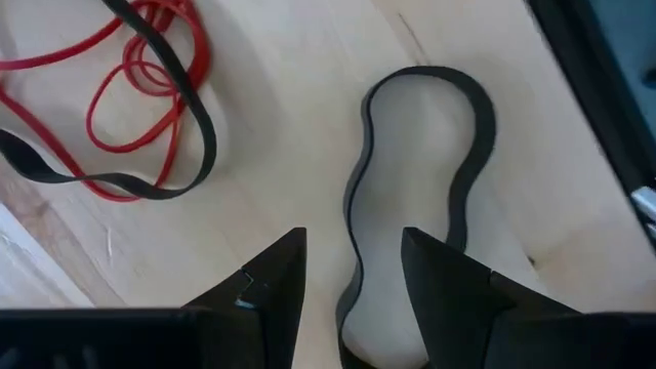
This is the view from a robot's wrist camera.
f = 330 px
> Before grasping, in my camera's picture, do I need to go up or down to point straight at the black strap at [479, 154]?
up
> Which side of the fingers is the black strap at [479, 154] on, and how far over? Give it in cm.
right by 5.3
> How much does the wrist need to advance for the fingertips to be even with the black strap at [479, 154]? Give it in cm. Digits only.
4.1
